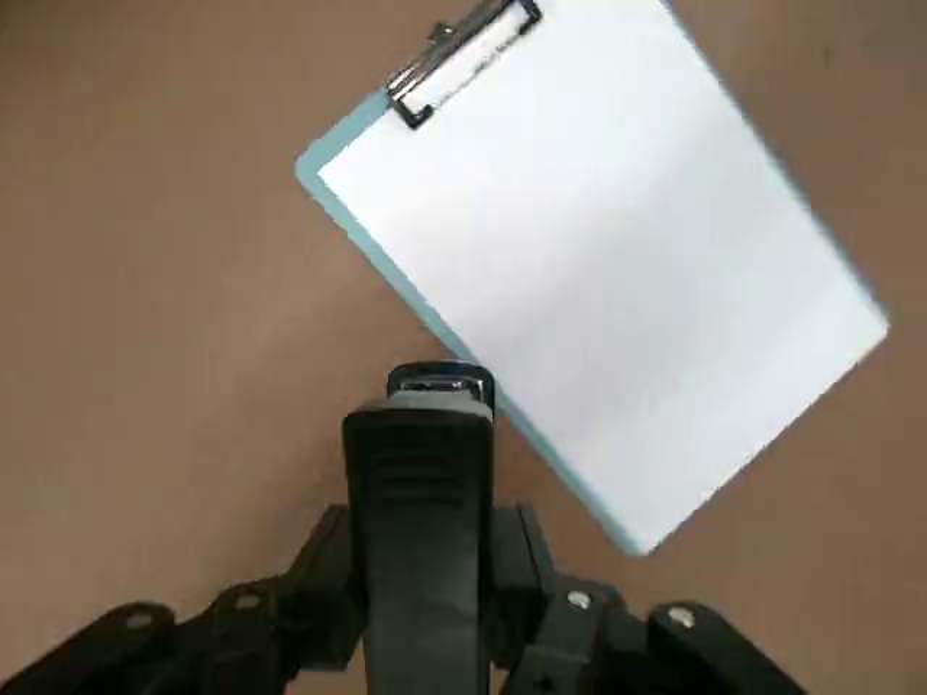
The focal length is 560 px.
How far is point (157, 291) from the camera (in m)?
0.296
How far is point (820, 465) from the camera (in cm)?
35.8
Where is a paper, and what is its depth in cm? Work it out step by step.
Position in the image: (590, 213)
Edges: (478, 78), (768, 442)
Size in the image = √((768 − 478)² + (442 − 78)²) = 465 px
Actual size ≈ 27.8 cm
Distance = focal length × actual size ÷ size in the image = 560 × 27.8 ÷ 465 = 33.5 cm
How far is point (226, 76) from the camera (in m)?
0.290
